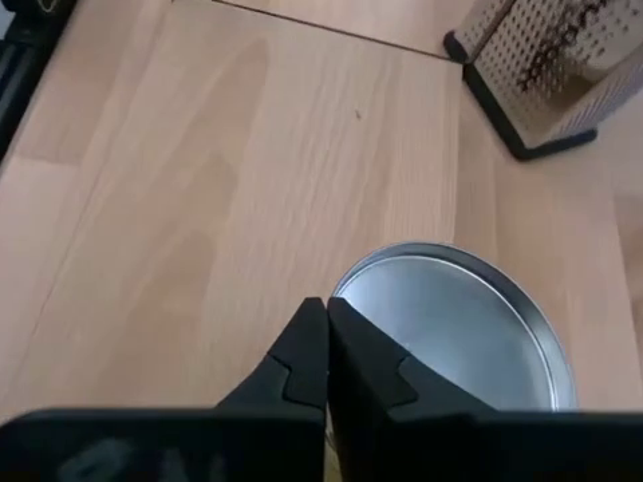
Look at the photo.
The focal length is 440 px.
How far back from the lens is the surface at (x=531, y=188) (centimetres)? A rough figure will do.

~33 cm.

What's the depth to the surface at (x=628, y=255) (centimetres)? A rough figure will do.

~33 cm.

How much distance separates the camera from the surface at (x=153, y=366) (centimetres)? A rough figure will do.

~19 cm.

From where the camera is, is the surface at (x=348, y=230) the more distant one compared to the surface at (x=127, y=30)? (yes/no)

No.

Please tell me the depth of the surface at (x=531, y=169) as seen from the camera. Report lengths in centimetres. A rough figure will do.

~34 cm.

